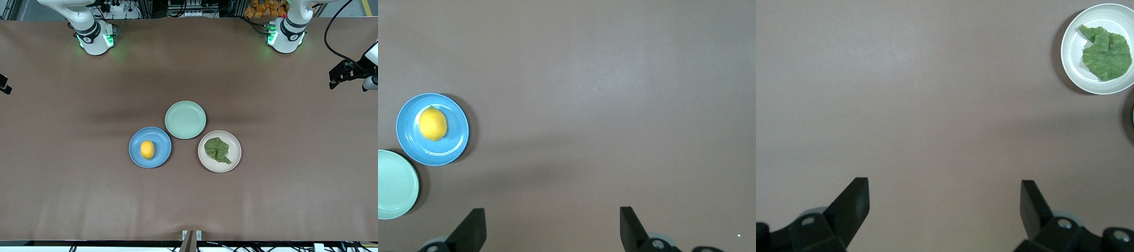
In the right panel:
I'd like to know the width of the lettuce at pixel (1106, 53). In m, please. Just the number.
0.101
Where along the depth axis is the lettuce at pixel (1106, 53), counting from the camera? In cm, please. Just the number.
56.8
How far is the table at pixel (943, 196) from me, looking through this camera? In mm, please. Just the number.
633
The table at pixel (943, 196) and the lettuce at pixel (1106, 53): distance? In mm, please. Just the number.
504
